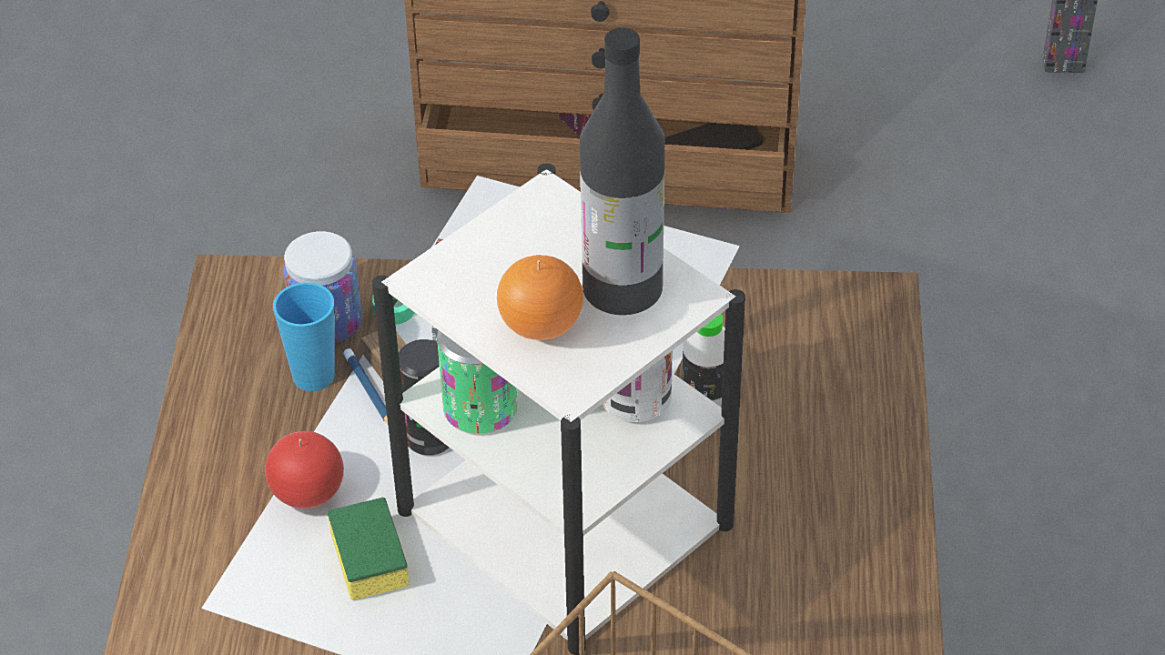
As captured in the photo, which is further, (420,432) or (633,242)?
(420,432)

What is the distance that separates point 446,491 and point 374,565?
0.459 ft

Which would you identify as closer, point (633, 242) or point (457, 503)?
point (633, 242)

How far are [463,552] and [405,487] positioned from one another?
91mm

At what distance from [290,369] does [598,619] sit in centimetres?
47.5

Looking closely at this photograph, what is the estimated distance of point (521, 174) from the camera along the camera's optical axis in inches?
144.68

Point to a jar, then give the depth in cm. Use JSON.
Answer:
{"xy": [329, 272], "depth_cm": 258.2}

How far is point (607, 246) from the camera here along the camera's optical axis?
214.5cm

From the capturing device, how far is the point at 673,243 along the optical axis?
276.1 centimetres

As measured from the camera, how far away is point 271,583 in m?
2.424

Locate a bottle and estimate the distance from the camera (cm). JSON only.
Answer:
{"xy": [622, 188], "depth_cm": 209.0}

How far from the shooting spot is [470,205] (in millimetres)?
2811

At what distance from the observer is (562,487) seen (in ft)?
7.481

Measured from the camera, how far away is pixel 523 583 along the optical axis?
240.9 cm

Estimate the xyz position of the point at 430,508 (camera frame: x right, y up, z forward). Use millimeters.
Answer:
(-160, -190, 2480)

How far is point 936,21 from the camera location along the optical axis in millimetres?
4085

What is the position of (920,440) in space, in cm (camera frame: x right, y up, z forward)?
(36.5, -12.2, 254.7)

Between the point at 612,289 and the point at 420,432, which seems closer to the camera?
the point at 612,289

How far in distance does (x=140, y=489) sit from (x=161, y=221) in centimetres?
55.7
